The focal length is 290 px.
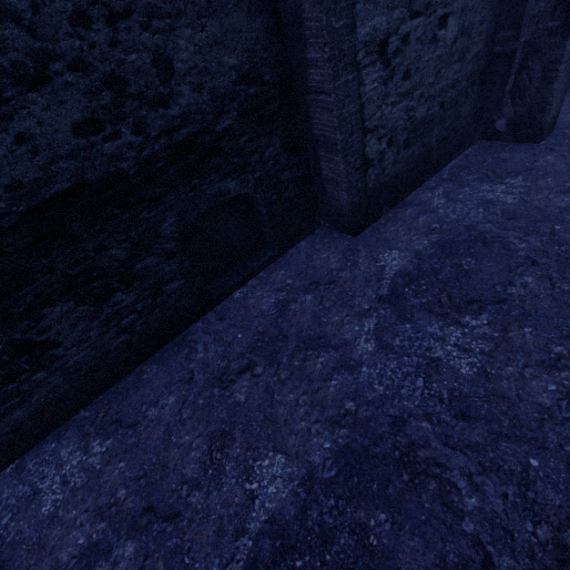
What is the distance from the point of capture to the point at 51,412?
12.3ft

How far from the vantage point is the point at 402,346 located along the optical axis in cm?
338

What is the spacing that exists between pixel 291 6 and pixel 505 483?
5.24m

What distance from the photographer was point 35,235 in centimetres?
294

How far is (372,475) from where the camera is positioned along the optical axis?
8.41ft

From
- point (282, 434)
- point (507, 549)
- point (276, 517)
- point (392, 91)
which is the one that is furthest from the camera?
point (392, 91)

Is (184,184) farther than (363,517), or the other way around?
(184,184)

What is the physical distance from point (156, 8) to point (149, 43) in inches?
11.8

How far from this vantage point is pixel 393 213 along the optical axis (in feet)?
17.5

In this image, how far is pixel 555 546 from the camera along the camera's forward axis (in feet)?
6.51

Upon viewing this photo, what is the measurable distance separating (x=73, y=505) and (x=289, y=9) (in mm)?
6081

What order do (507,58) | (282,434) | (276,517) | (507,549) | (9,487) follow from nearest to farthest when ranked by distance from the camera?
(507,549)
(276,517)
(282,434)
(9,487)
(507,58)

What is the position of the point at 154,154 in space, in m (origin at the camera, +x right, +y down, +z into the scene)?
(-1.48, -1.48, 3.34)

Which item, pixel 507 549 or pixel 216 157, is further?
pixel 216 157

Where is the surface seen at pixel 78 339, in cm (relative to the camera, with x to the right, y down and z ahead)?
(-253, 67, 361)

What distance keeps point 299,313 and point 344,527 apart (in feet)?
7.95

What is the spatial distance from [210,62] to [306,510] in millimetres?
4674

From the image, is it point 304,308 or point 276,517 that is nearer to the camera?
point 276,517

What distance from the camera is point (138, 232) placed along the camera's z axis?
356cm

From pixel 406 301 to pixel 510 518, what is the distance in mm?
2264

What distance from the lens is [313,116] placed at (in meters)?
4.20

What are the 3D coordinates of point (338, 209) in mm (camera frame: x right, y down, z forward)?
(923, -1294, 5023)

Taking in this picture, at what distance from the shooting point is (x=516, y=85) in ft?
17.8
